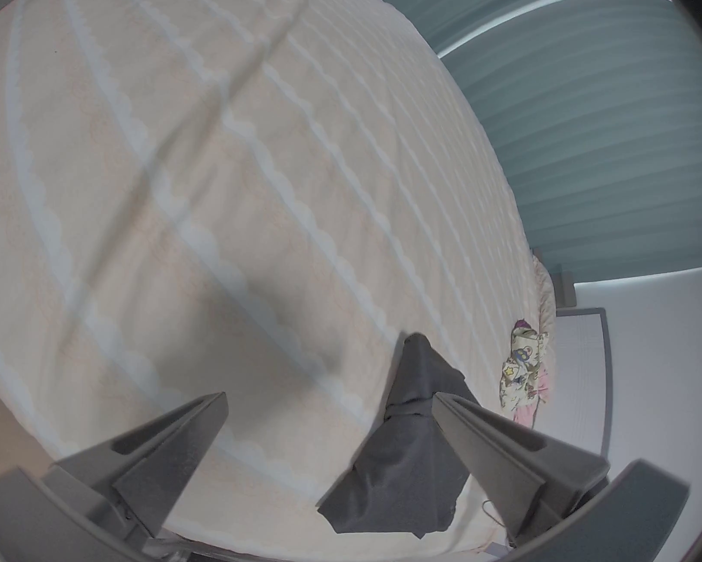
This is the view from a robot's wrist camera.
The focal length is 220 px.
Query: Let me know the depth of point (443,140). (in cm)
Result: 41.2 centimetres
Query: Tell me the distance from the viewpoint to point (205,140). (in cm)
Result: 12.2 centimetres
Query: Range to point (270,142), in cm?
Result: 15.6 centimetres
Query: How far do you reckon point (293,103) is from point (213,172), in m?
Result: 0.114 metres
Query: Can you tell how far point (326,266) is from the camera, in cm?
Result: 17.8 centimetres
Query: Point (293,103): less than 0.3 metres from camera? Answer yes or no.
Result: yes
